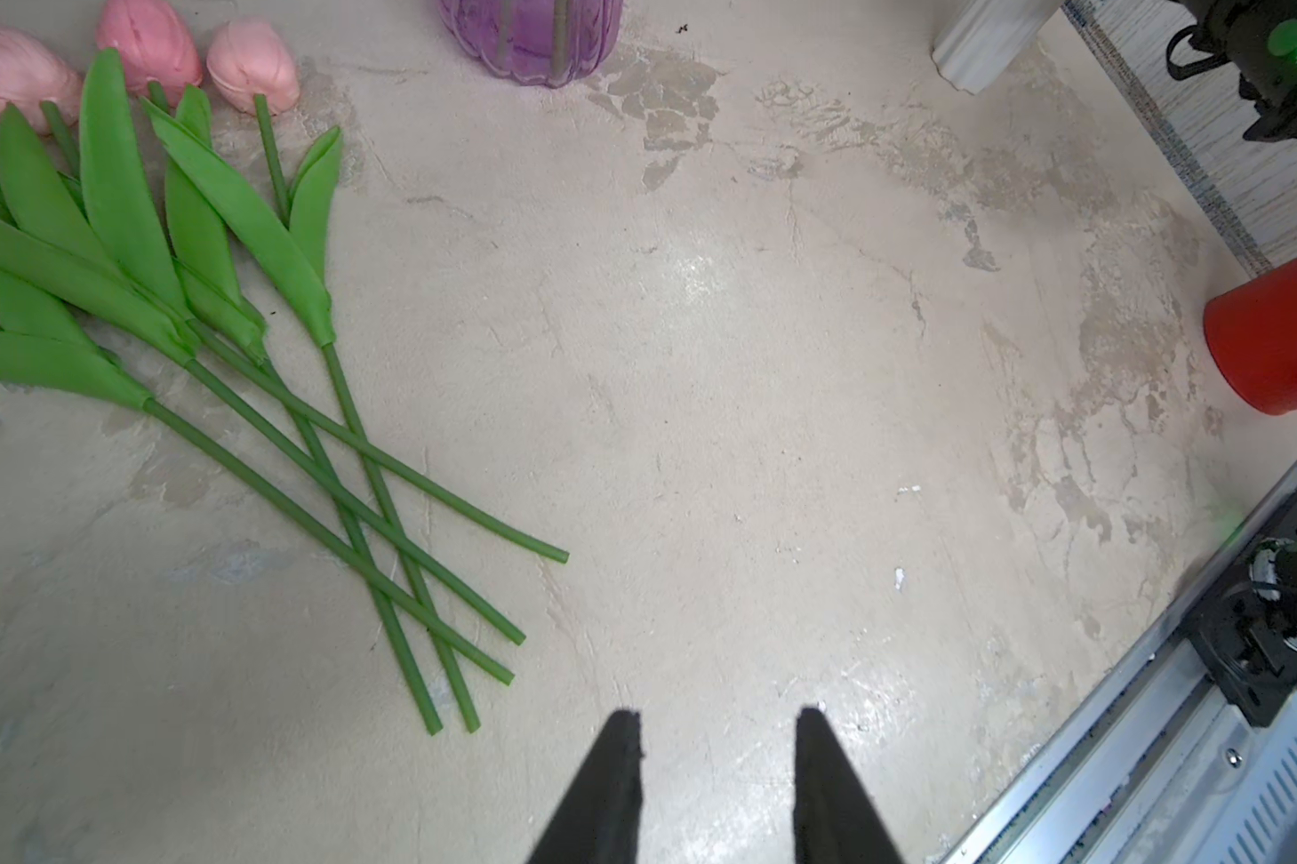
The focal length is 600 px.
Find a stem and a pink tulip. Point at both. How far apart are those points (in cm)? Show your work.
Stem: at (156, 409), depth ≈ 23.5 cm
Pink tulip: at (250, 60), depth ≈ 27.5 cm
Difference across the image ≈ 15.0 cm
Depth difference = 27.5 − 23.5 = 4.0 cm
Distance = √(difference across the image² + depth difference²) = √(15.0² + 4.0²) = 15.5 cm
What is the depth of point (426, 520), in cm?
25.8
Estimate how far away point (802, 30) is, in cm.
46.4
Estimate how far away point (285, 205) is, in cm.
27.7
